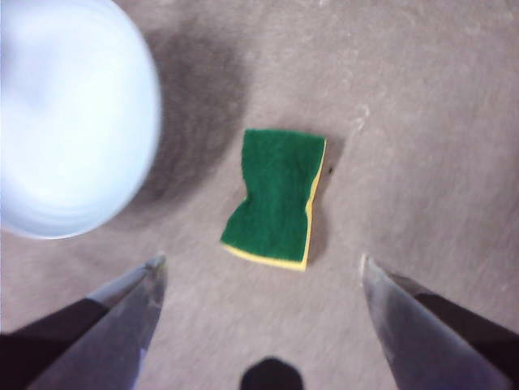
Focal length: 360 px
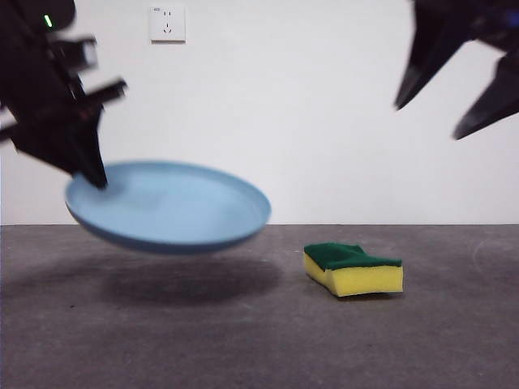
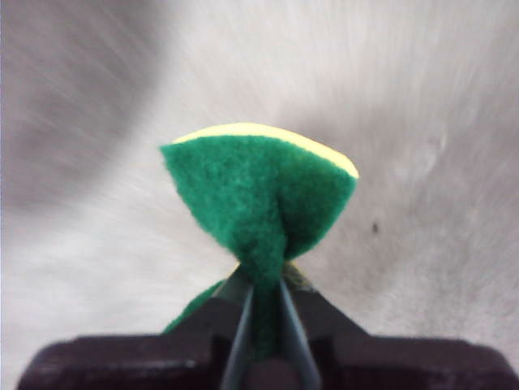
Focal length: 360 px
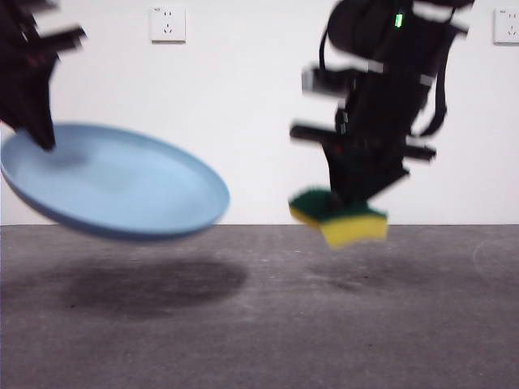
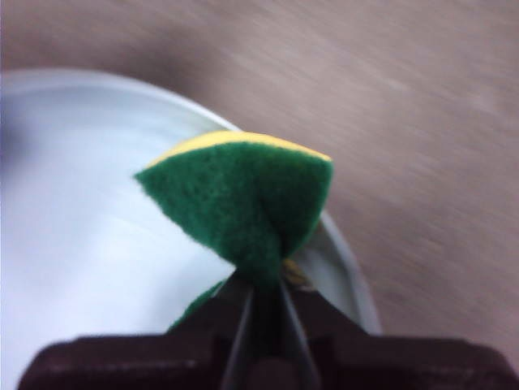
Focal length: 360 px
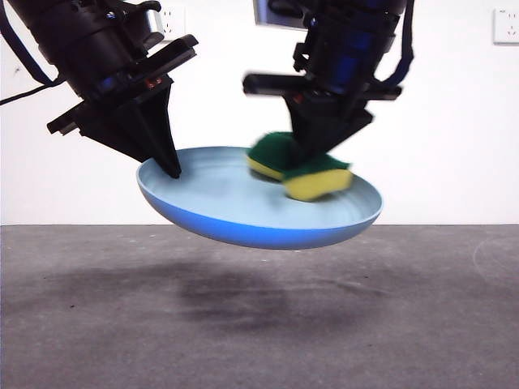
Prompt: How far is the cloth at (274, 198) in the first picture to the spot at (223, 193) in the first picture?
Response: They're about 2.7 in apart.

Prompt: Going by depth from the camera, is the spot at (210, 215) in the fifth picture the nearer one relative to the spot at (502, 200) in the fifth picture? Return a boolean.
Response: true

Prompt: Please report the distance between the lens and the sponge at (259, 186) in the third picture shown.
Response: The sponge at (259, 186) in the third picture shown sits about 4.3 in away.

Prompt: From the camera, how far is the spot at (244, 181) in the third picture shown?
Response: About 4.3 in from the camera.

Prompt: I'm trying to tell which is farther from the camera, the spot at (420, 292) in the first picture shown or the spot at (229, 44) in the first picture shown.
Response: I think the spot at (229, 44) in the first picture shown.

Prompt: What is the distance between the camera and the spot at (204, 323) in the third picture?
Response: About 3.3 in.

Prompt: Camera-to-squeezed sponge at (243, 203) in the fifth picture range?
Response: I'd say 4.3 in.

